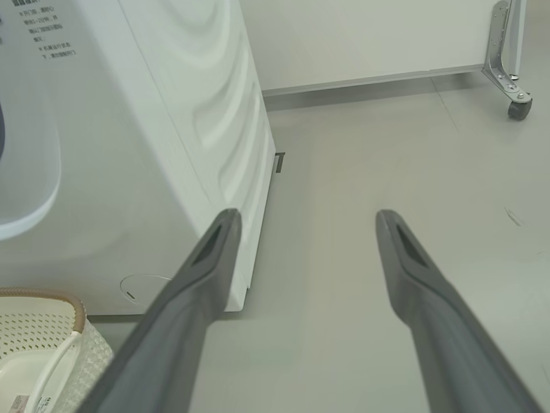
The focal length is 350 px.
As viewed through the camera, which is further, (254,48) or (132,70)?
(254,48)

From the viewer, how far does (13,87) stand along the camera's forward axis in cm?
33.5

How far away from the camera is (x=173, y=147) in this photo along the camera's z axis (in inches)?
15.17

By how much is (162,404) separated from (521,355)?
0.533 meters

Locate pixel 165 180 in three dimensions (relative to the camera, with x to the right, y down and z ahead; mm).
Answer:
(-117, -27, 372)

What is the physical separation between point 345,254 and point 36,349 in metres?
0.564

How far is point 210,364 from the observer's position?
52.8 centimetres

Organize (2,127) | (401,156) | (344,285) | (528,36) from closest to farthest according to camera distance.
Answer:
(2,127)
(344,285)
(401,156)
(528,36)

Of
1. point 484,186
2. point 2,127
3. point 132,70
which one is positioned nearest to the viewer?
point 132,70

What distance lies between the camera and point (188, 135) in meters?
0.418

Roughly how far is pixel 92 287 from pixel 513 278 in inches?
26.05

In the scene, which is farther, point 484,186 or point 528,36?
point 528,36

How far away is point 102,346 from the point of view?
498mm

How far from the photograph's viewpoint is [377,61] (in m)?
1.011

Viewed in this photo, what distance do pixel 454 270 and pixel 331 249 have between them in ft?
0.718

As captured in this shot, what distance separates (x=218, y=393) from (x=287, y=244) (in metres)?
0.298

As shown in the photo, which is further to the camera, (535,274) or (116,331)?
(116,331)

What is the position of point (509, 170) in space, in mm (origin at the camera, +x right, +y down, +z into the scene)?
(504, -78, 711)

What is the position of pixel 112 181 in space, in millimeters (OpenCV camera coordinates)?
(-175, -27, 378)

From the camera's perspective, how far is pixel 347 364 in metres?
0.480

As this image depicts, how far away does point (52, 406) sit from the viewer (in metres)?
0.384

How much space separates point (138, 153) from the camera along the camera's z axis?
1.151 ft

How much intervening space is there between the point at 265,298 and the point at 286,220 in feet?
0.669
